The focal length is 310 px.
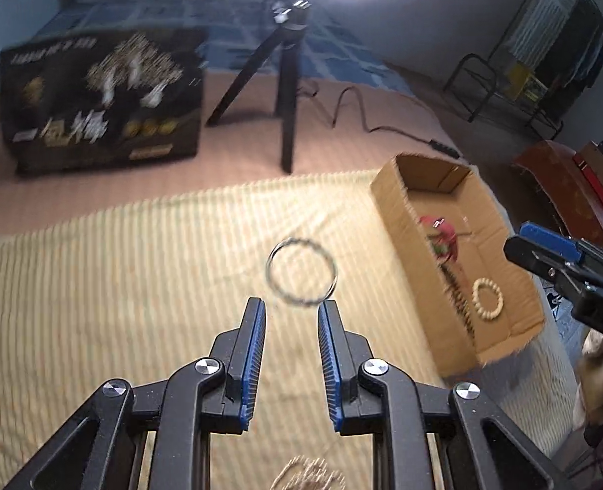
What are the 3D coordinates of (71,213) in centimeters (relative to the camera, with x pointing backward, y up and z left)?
(-24.5, 2.9, 23.3)

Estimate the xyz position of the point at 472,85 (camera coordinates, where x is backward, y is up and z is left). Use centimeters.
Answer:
(-187.8, 121.5, -135.1)

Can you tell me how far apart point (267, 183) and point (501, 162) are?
170.0 cm

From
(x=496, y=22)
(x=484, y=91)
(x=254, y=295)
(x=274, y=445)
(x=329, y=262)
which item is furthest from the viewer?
(x=484, y=91)

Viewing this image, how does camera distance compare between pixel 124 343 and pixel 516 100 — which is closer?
pixel 124 343

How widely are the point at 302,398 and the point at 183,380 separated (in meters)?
0.189

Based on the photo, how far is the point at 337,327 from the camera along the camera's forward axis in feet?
0.330

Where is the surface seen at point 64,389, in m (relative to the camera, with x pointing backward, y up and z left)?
(-0.167, -0.119, 0.185)

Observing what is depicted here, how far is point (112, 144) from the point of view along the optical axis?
26.4 cm

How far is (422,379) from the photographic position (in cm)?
27.4

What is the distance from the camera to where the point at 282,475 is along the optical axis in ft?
0.627

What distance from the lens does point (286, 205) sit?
336 mm

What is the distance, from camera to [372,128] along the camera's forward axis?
49.0 centimetres

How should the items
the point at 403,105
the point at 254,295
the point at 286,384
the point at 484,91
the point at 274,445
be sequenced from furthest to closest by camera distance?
the point at 484,91, the point at 403,105, the point at 254,295, the point at 286,384, the point at 274,445

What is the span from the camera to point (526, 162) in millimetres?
1364

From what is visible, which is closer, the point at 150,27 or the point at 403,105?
the point at 150,27

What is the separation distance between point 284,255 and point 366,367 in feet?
0.743

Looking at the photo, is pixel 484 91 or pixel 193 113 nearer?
pixel 193 113

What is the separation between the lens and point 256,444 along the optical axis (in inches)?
7.95

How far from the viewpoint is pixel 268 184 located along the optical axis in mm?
338

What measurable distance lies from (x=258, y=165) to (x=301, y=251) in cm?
12.8

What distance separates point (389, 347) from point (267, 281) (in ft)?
0.447

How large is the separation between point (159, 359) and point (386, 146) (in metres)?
0.441
